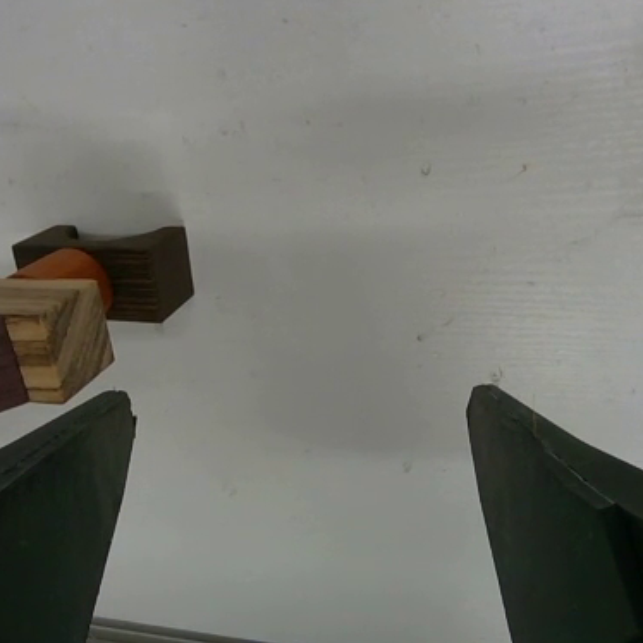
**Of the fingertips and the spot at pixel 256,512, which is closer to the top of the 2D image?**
the fingertips

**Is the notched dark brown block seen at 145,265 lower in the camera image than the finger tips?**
no

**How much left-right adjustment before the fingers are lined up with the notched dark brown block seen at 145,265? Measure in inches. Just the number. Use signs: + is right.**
-2.3

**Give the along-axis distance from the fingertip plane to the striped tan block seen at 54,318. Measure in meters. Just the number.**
0.042

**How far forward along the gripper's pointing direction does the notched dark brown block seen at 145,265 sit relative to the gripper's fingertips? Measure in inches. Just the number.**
3.4

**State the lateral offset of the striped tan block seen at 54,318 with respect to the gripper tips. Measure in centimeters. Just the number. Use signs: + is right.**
-7.1

